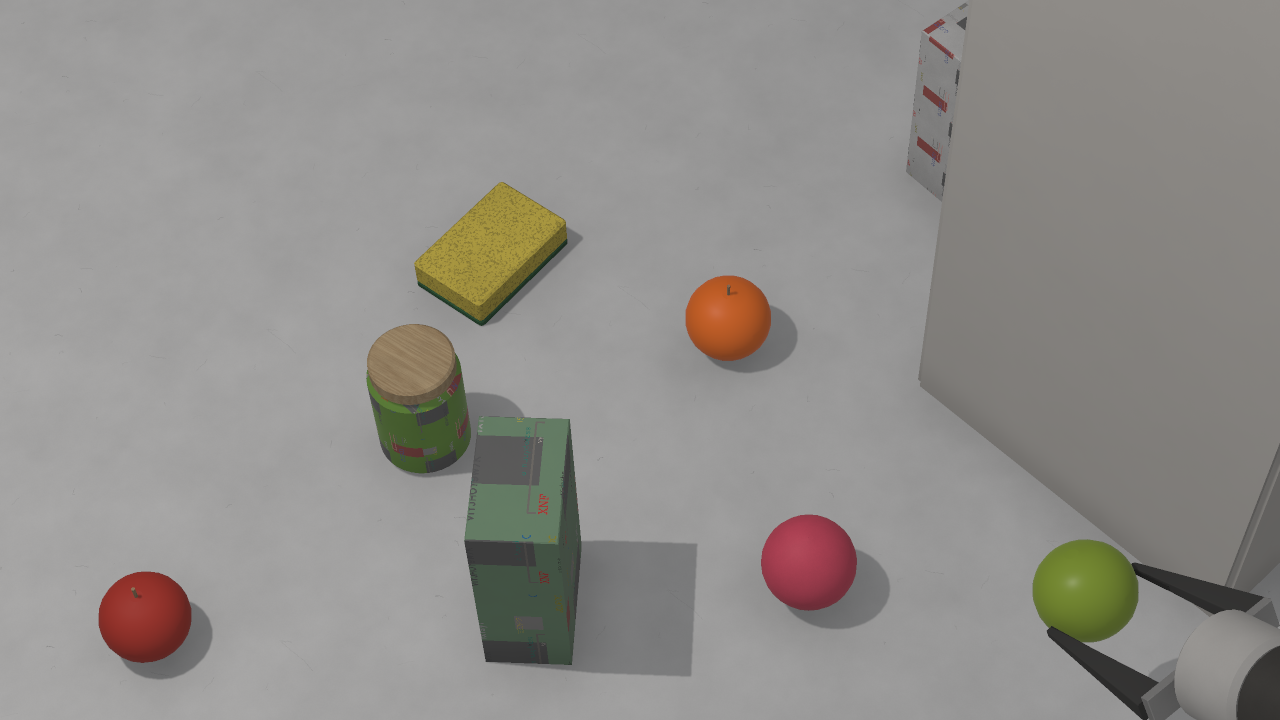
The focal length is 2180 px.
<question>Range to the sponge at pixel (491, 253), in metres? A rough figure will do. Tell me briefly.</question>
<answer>Roughly 1.7 m.</answer>
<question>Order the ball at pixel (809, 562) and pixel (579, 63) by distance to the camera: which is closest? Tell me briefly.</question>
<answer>The ball at pixel (809, 562), it seems.</answer>
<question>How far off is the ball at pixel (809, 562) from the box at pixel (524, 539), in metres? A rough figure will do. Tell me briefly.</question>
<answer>roughly 0.2 m</answer>
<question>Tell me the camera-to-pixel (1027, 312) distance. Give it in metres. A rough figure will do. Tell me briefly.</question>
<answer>Estimated at 1.5 m.</answer>
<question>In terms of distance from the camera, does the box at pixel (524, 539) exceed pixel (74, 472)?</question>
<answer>No.</answer>
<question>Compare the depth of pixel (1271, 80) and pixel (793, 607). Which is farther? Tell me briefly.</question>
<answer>My answer is pixel (793, 607).</answer>
